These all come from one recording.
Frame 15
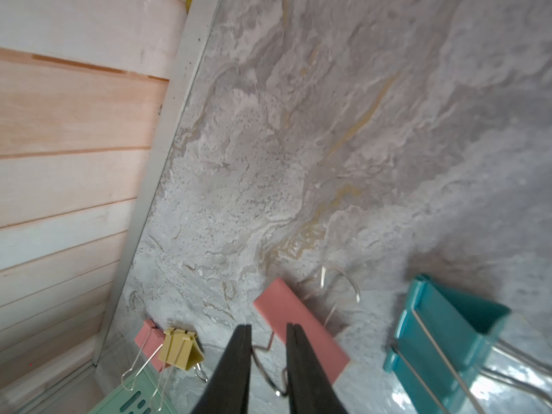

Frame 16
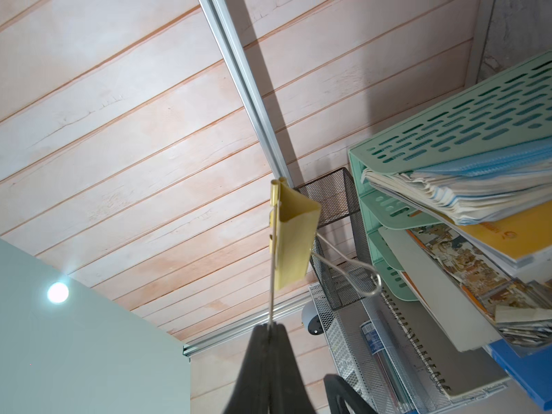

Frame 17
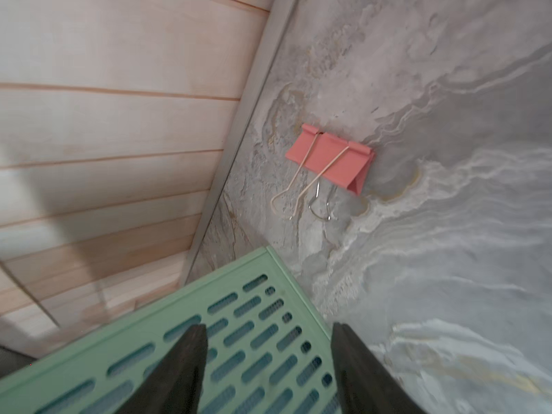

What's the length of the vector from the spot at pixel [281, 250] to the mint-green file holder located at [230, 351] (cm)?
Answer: Around 8.7 centimeters, point to point.
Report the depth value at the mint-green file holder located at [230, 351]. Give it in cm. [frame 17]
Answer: Close to 15.9 centimeters.
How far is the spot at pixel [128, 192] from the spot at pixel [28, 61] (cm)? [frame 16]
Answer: Best guess: 22.8 centimeters.
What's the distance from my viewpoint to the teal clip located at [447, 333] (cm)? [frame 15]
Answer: Roughly 8.3 centimeters from the viewpoint.
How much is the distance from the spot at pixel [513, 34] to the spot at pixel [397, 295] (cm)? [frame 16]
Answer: Somewhere around 39.1 centimeters.
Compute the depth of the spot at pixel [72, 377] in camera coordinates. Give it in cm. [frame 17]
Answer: The depth is 12.3 centimeters.
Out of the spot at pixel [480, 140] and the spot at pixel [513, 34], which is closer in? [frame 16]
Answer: Pretty sure it's the spot at pixel [480, 140].
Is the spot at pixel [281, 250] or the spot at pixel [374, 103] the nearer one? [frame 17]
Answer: I'd say the spot at pixel [374, 103].
